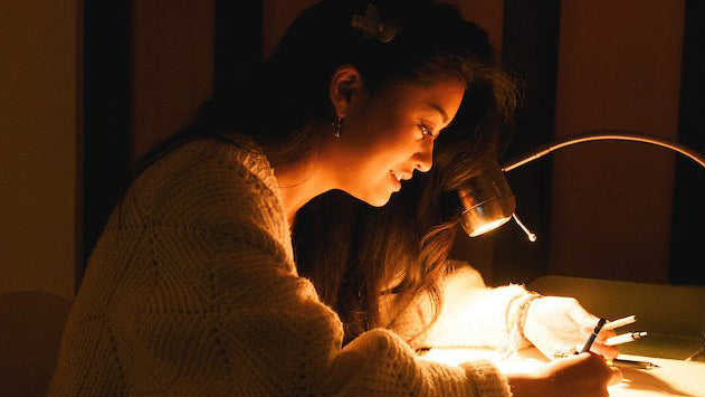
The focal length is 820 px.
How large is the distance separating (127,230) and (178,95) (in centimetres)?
146

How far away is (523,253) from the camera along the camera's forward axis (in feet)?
6.99

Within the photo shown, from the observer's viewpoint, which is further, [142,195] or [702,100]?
[702,100]

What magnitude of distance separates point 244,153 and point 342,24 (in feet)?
0.98

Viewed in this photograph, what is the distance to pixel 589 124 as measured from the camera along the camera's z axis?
2083mm

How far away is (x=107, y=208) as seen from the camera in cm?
253

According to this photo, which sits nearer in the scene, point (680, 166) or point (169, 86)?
point (680, 166)

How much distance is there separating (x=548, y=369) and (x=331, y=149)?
488 mm

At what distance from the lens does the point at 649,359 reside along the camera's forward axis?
1.42m

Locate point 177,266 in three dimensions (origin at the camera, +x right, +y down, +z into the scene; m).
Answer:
(-0.21, 0.08, 0.98)

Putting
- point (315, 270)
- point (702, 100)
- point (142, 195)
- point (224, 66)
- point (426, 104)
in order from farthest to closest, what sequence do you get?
point (224, 66)
point (702, 100)
point (315, 270)
point (426, 104)
point (142, 195)

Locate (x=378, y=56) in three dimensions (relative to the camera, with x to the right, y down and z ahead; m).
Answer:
(0.04, -0.22, 1.29)

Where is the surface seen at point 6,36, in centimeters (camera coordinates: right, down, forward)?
(-106, -50, 255)

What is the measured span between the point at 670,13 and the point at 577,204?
1.70 ft

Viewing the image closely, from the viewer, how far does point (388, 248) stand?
1.63 meters

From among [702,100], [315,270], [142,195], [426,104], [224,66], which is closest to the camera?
[142,195]

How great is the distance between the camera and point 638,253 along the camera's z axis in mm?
2066

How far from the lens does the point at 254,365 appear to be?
0.93 metres

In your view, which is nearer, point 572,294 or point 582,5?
point 572,294

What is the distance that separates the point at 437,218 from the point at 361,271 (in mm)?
200

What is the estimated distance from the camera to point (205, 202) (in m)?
1.02

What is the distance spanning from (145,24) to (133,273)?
63.2 inches

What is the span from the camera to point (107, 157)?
8.22 feet
